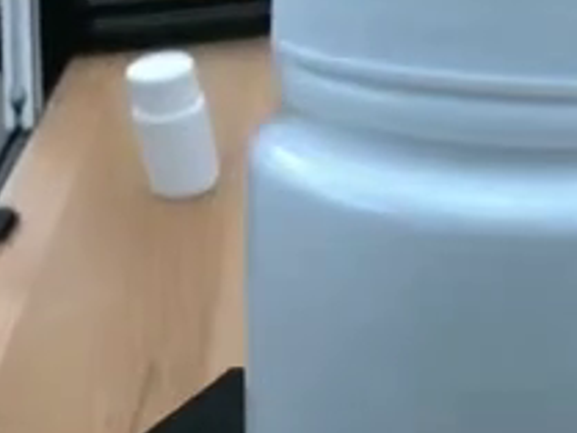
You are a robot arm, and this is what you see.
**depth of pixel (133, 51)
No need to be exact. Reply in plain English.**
About 67 cm from the camera.

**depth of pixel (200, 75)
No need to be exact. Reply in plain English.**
About 62 cm from the camera.

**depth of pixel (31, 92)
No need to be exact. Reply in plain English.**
About 60 cm from the camera.

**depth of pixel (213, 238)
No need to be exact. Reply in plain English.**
About 45 cm from the camera.

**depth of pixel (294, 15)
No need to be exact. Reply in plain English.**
About 7 cm from the camera.

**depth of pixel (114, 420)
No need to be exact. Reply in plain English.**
About 35 cm from the camera.

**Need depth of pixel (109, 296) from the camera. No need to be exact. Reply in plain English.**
Roughly 42 cm from the viewpoint.

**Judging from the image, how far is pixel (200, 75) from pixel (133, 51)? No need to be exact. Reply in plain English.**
Close to 8 cm.

